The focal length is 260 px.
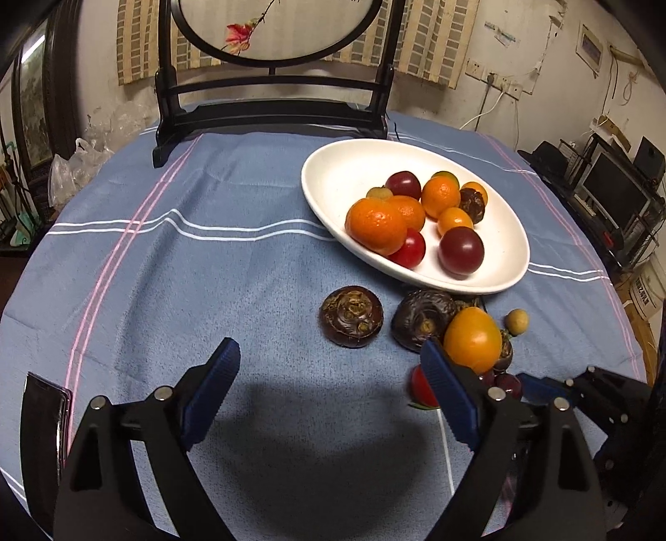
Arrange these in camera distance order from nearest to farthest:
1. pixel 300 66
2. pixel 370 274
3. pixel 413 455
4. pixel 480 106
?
pixel 413 455
pixel 370 274
pixel 300 66
pixel 480 106

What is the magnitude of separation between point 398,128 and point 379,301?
0.440 m

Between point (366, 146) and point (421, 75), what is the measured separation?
0.713 meters

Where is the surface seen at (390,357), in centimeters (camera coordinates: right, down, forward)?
(4.0, 5.6, 16.1)

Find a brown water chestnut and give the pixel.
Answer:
(352, 316)

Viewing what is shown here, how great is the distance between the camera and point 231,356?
10.1 cm

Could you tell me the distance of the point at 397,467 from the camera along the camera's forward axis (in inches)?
4.48

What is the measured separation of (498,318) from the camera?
0.623ft

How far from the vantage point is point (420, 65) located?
638 mm

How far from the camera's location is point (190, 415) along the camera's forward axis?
2.42 inches

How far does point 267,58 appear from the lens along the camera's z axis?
259 mm

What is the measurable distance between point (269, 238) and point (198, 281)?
2.76 inches

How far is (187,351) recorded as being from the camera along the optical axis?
0.143 m

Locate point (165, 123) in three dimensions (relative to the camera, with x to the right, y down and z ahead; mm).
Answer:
(-252, -229, 281)

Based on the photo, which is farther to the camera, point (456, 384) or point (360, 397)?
point (360, 397)

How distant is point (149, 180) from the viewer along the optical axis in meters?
0.258

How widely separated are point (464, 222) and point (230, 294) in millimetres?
208

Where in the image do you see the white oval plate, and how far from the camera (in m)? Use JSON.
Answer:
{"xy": [491, 271], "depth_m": 0.213}

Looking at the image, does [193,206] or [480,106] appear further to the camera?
[480,106]
